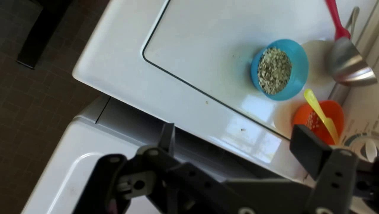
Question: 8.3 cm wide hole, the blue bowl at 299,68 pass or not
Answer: No.

